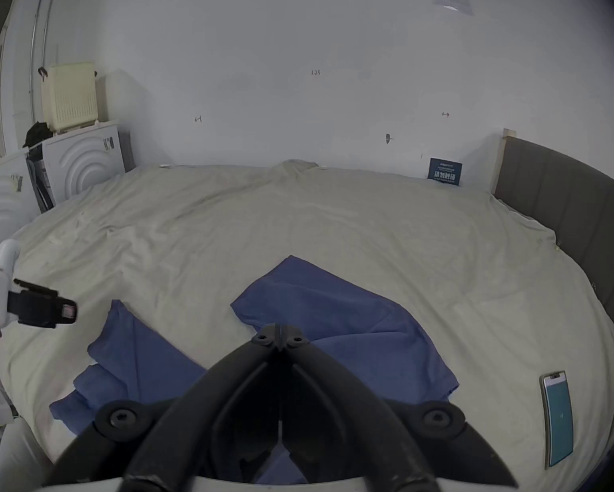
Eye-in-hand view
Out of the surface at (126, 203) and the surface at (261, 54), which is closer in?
The surface at (126, 203)
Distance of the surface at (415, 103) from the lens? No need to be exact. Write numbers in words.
Eighty-one centimetres
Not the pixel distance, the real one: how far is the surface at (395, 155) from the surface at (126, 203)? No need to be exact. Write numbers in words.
One hundred thirteen centimetres
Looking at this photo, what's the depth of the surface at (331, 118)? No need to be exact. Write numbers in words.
Ninety-two centimetres
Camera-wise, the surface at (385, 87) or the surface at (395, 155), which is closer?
The surface at (385, 87)
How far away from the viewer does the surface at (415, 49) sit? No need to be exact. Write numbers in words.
Sixty-seven centimetres
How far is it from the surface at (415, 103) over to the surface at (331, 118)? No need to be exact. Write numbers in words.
Forty centimetres
